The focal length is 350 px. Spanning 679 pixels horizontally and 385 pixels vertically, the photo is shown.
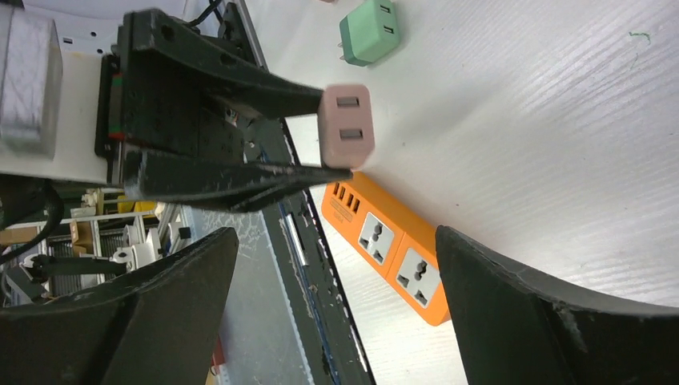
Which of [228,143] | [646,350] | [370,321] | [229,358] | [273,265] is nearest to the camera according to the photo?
[646,350]

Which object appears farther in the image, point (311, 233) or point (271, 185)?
point (311, 233)

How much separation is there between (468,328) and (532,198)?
136 millimetres

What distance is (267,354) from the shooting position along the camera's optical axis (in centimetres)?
53.8

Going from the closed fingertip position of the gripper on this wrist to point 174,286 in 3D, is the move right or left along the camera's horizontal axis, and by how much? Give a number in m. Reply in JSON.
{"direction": "left", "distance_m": 0.042}

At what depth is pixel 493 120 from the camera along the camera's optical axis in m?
0.231

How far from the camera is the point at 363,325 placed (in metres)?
0.355

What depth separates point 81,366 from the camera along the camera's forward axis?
6.1cm

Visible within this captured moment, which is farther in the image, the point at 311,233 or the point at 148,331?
the point at 311,233

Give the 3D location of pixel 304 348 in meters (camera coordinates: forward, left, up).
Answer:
(0.444, 0.042, -0.199)

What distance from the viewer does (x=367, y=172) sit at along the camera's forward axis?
0.331 metres

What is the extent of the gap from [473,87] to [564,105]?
60 mm

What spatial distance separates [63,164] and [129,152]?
26mm

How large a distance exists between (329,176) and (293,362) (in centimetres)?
36.4

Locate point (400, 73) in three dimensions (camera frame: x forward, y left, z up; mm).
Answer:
(290, -53, 101)

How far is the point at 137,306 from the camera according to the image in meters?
0.076

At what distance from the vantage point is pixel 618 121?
178mm

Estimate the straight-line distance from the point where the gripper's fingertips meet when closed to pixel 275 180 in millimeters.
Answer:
60

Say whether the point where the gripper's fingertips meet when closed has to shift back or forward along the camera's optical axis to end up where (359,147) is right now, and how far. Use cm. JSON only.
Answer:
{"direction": "forward", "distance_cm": 3.6}

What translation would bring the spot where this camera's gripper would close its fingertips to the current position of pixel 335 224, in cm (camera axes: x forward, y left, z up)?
(17.8, 0.1, -1.3)

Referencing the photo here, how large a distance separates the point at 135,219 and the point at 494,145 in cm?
410.9

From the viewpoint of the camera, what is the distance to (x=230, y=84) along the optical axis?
19.0cm

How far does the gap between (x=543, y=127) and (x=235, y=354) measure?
25.65 inches

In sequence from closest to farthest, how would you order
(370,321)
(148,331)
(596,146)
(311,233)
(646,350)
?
1. (646,350)
2. (148,331)
3. (596,146)
4. (370,321)
5. (311,233)

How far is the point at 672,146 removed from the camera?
6.43 inches

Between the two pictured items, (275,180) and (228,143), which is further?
(228,143)

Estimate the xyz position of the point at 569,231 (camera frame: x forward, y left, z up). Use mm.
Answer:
(200, -135, -22)
